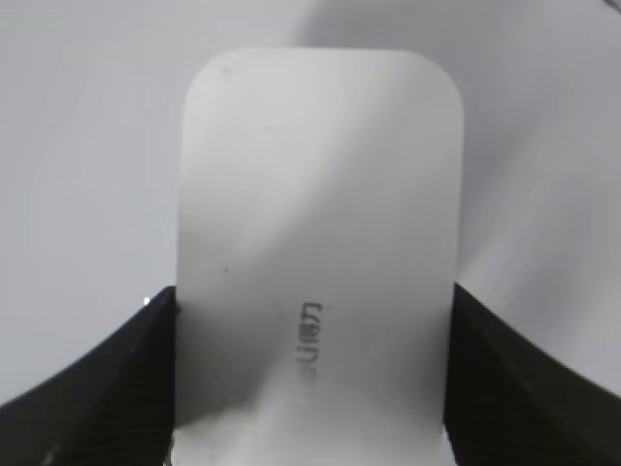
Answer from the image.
the spot at [276, 52] camera depth (cm) ... 10.5
the spot at [111, 371] depth (from camera) (cm) ... 7.9
depth of the spot at [335, 325] (cm) ... 10.6
camera-nearest of the spot at [595, 233] and the spot at [555, 427] ... spot at [555, 427]
the spot at [588, 67] distance from viewpoint (cm) ... 18.6
camera depth of the spot at [145, 116] (cm) ... 19.0
